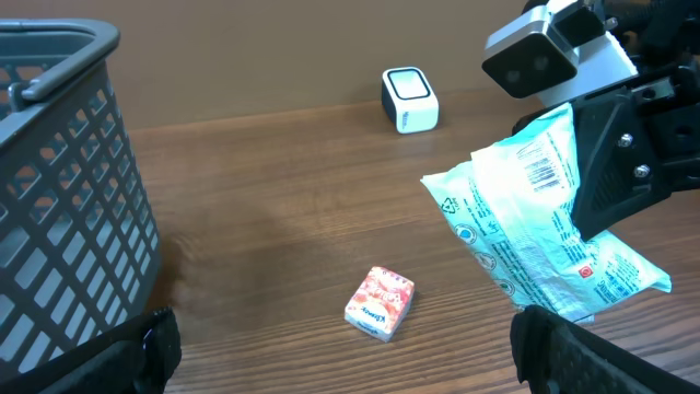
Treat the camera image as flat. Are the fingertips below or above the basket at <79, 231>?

In the camera image, the fingertips are below the basket at <79, 231>.

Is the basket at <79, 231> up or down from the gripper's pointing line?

In the gripper frame, pointing straight at the basket at <79, 231> requires the gripper to move down.

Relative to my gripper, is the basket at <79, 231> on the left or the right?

To reach the basket at <79, 231>, the hand has to go left.

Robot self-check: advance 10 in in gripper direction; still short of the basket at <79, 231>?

no

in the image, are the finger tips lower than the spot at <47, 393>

No.

